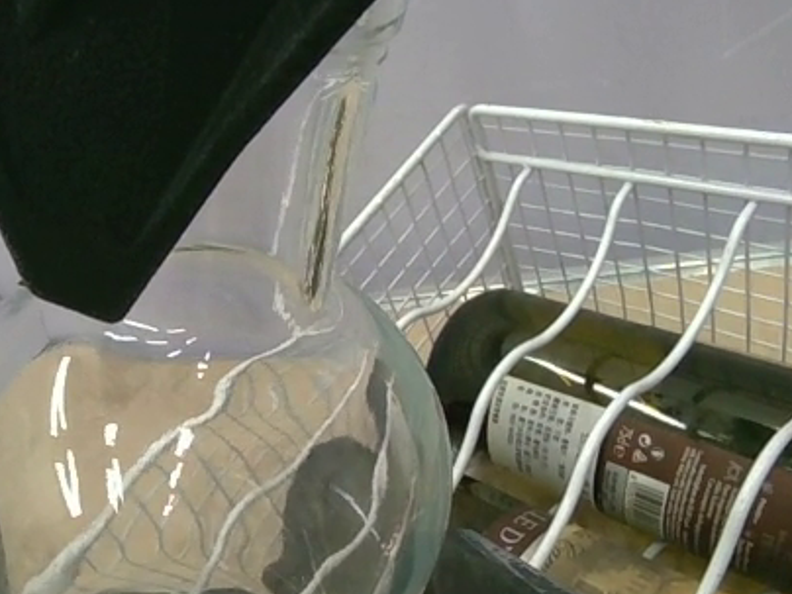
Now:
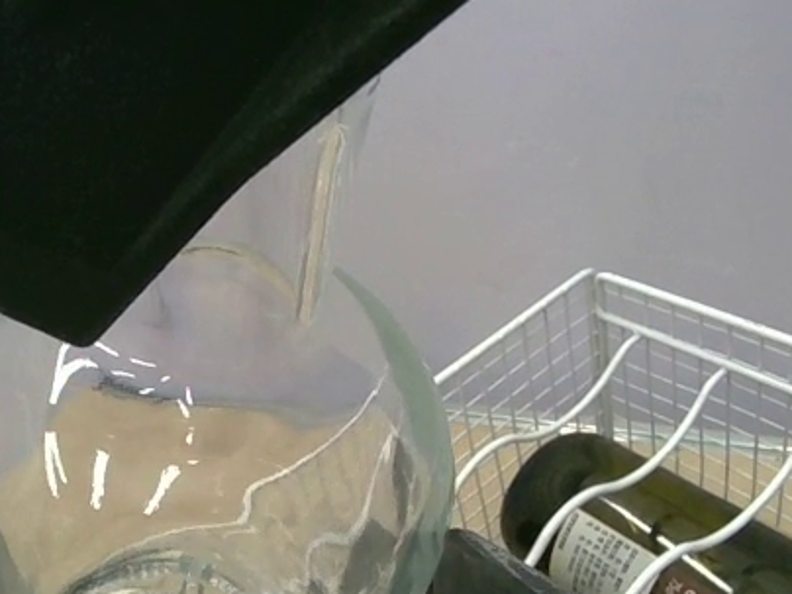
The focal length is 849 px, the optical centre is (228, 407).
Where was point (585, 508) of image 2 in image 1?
[512, 373]
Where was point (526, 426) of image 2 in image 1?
[429, 297]
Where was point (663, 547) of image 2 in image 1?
[605, 397]
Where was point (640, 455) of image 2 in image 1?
[557, 302]
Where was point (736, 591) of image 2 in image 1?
[690, 424]
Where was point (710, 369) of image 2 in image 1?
[614, 187]
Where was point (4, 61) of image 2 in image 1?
on the gripper
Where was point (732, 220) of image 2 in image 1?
[598, 24]
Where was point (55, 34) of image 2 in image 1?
on the gripper
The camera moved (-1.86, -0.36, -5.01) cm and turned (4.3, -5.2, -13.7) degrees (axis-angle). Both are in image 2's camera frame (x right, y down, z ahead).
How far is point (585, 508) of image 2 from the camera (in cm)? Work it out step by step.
Match in image 1: (512, 373)
Lens distortion: small
With the camera's turn undone = (512, 373) rotated by (-4.3, 5.2, 13.7) degrees = (593, 516)
Disparity in x = 593 − 585 = 8 px, too small to triangulate
Estimated depth ≈ 36.4 cm
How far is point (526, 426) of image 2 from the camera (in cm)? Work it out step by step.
Match in image 1: (429, 297)
Lens distortion: small
With the camera's turn undone = (429, 297) rotated by (-4.3, 5.2, 13.7) degrees = (524, 420)
Disparity in y = 420 − 426 = -6 px, too small to triangulate
Estimated depth ≈ 39.8 cm
